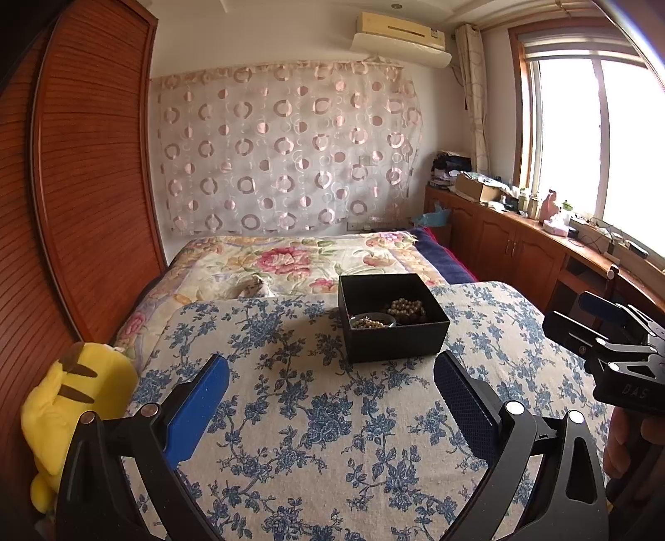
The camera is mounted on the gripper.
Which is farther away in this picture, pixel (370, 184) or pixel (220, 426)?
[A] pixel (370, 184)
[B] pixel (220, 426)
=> A
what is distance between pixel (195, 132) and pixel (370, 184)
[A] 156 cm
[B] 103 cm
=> A
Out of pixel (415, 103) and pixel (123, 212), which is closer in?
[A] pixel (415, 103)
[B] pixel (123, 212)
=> B
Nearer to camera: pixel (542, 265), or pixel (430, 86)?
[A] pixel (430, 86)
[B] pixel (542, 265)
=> B
